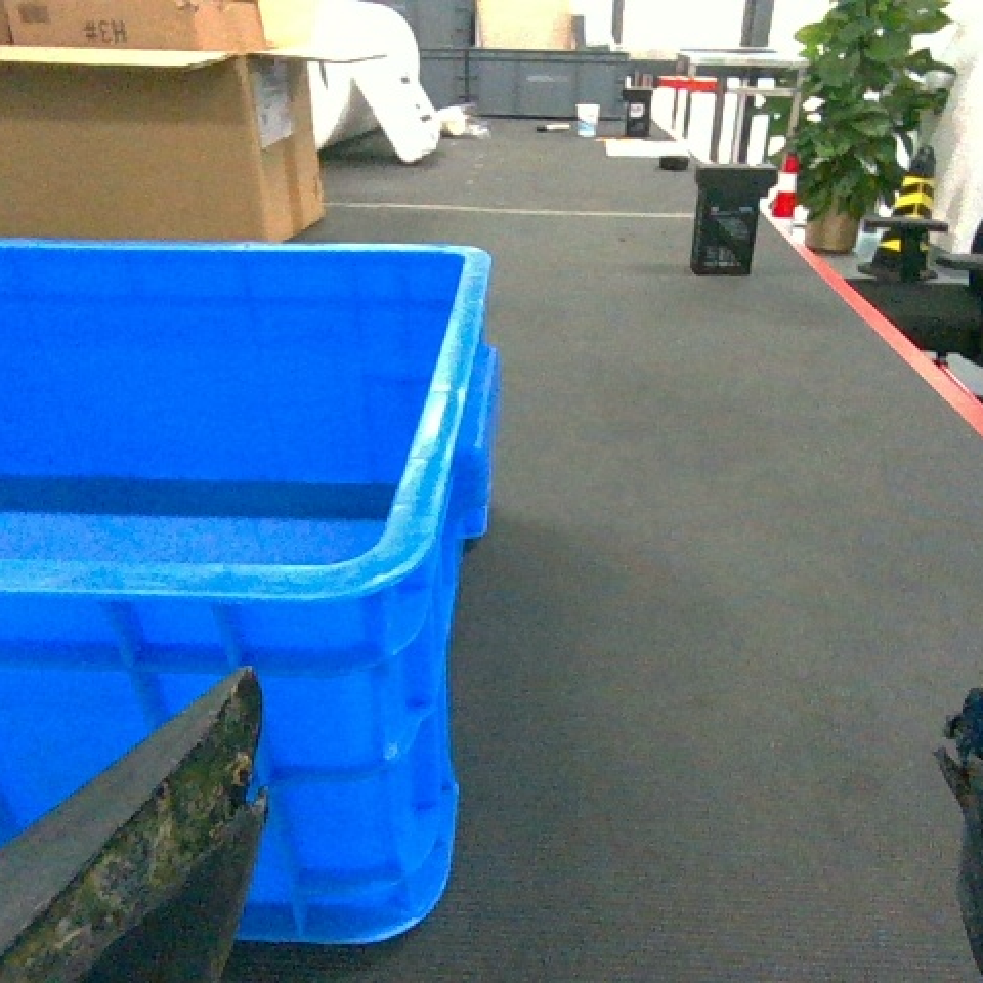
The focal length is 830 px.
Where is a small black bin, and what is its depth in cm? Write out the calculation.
Position in the image: (732, 216)
Opposite edges: (729, 275), (735, 166)
Apparent size = sqrt((735 - 729)^2 + (275 - 166)^2) = 109 px
True size: about 13.3 cm
Distance from the camera = focal length * true size / apparent size = 830 * 13.3 / 109 = 101.3 cm
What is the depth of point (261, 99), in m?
1.071
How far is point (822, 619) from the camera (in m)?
0.464
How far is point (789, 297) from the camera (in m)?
1.009
